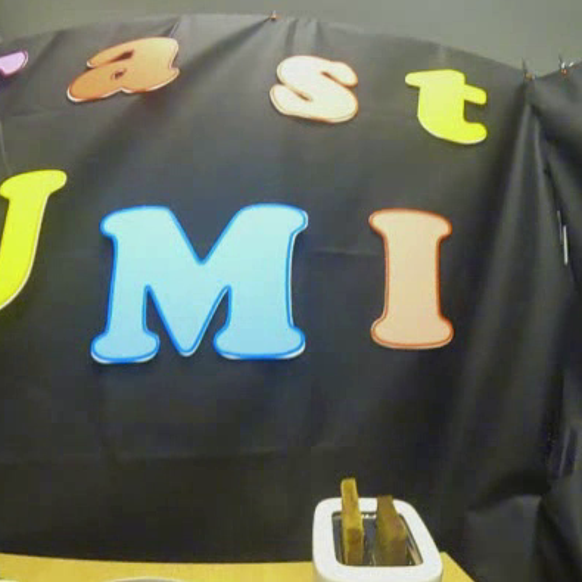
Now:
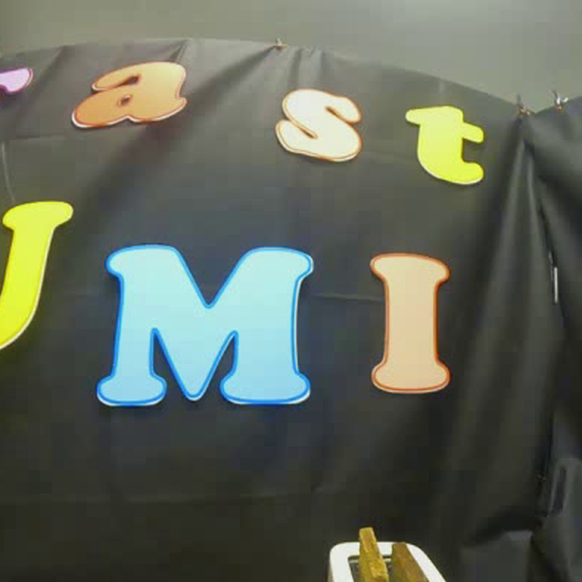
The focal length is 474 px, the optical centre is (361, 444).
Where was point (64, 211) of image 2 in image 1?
[58, 178]
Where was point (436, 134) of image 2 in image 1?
[437, 96]
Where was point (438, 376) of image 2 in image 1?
[441, 332]
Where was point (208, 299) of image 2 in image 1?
[201, 256]
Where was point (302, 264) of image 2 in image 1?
[297, 219]
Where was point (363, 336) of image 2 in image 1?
[362, 291]
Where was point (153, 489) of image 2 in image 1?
[146, 448]
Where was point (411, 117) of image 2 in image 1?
[411, 80]
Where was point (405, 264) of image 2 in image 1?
[406, 220]
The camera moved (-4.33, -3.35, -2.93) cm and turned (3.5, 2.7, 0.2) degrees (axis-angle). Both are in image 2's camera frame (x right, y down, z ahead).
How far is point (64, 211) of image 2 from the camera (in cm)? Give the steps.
Same point in image 1: (58, 178)
Lens distortion: too large to triangulate
Estimated depth ≈ 62.0 cm
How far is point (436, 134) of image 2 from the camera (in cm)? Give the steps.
Same point in image 1: (437, 96)
Lens distortion: too large to triangulate
Estimated depth ≈ 93.6 cm
